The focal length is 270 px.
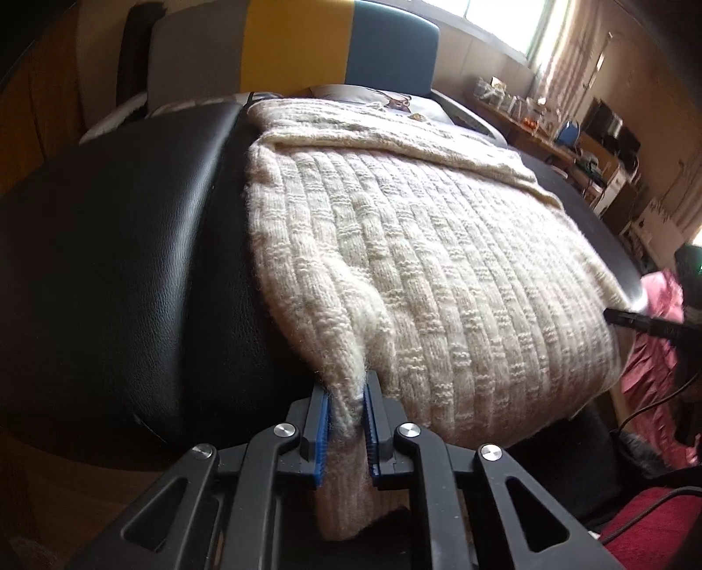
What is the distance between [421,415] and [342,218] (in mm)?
134

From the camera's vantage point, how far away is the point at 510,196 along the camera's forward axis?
0.908 feet

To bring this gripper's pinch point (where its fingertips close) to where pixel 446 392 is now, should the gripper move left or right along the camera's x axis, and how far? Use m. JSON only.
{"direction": "right", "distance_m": 0.053}

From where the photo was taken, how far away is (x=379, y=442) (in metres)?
0.074

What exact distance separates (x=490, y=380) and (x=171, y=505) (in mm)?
158

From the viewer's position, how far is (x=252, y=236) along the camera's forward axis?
0.165 m

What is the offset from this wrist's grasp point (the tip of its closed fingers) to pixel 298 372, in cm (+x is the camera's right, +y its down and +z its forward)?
(-2.4, 0.0, 0.5)

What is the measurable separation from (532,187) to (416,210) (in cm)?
26.2

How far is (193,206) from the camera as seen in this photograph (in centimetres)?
20.7

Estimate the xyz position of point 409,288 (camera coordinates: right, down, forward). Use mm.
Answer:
(38, -10, 156)

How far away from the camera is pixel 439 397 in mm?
128

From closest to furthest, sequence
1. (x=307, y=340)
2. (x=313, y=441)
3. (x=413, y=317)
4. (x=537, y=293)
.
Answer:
(x=313, y=441) → (x=307, y=340) → (x=413, y=317) → (x=537, y=293)

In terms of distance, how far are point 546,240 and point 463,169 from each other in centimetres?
13.0

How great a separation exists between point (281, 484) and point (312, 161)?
0.758ft

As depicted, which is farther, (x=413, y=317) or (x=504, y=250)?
(x=504, y=250)

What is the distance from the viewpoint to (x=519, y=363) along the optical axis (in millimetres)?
144

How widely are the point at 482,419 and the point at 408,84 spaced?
1.176 meters

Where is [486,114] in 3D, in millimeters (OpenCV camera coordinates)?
(755, -1017, 1031)

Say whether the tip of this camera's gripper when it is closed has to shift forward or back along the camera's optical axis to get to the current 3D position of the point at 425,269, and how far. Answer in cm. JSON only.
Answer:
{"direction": "forward", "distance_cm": 3.5}

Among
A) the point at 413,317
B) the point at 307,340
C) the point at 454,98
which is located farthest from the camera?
the point at 454,98

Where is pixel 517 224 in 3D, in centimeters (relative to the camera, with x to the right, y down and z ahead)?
(18.2, -8.6, 23.6)

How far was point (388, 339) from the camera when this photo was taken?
13.3 centimetres

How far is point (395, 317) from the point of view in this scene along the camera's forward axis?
145 millimetres

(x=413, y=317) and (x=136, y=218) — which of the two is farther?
(x=136, y=218)

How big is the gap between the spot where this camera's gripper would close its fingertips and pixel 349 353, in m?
0.023

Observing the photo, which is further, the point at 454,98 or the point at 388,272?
the point at 454,98

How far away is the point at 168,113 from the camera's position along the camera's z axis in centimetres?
34.6
